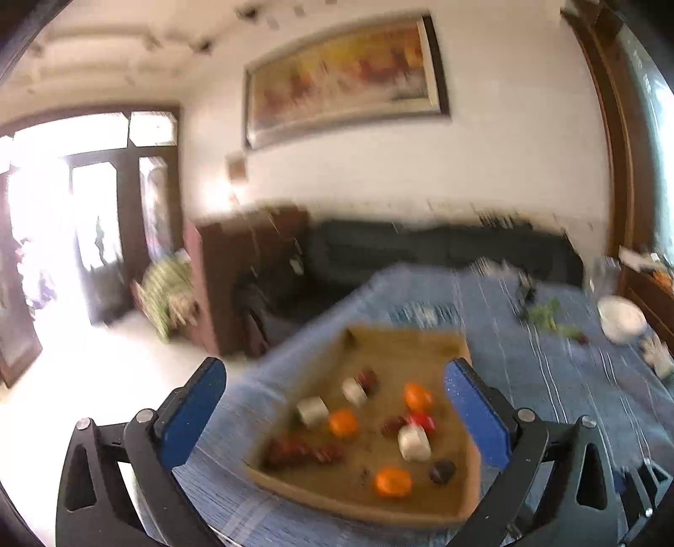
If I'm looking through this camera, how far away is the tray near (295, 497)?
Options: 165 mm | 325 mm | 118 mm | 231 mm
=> 165 mm
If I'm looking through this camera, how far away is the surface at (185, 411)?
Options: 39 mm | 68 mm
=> 68 mm
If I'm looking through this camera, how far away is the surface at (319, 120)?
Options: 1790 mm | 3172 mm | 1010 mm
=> 1790 mm
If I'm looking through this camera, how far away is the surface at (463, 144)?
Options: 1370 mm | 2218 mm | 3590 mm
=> 1370 mm
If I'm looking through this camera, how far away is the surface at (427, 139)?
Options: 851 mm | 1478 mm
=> 1478 mm
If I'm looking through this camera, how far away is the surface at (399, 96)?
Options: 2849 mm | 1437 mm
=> 1437 mm
